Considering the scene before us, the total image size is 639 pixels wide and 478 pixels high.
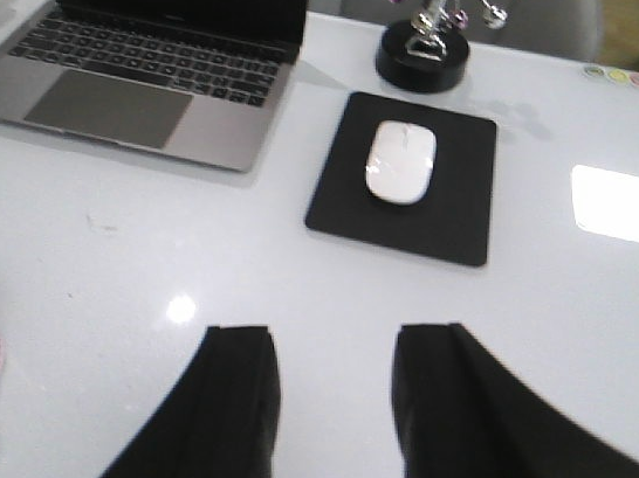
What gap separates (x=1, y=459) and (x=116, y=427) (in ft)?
0.225

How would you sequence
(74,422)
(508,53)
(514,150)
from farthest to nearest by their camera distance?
(508,53)
(514,150)
(74,422)

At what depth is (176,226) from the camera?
1.623 feet

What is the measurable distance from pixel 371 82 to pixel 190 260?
30.9 centimetres

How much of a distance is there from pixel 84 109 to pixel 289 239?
246 mm

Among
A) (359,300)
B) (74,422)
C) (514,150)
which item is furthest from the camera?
(514,150)

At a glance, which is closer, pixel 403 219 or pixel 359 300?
pixel 359 300

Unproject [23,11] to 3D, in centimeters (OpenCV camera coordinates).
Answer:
(-34.4, -26.6, 66.7)

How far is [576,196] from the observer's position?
565 mm

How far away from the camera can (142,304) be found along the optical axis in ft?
1.463

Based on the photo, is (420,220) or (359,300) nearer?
(359,300)

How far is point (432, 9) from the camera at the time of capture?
60.6cm

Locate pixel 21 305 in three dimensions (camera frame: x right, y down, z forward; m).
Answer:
(-0.221, 0.049, 0.435)

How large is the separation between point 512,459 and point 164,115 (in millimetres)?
542

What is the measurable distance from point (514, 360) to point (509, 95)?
0.339m

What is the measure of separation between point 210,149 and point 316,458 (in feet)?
0.968

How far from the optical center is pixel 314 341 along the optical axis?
440 millimetres

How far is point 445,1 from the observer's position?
58.3 centimetres

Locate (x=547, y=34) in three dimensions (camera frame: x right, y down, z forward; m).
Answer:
(0.304, -0.274, 0.764)

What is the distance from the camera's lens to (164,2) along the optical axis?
2.137 feet

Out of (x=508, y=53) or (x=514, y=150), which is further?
(x=508, y=53)

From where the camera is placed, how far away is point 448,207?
537 mm

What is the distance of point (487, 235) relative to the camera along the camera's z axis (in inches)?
20.47
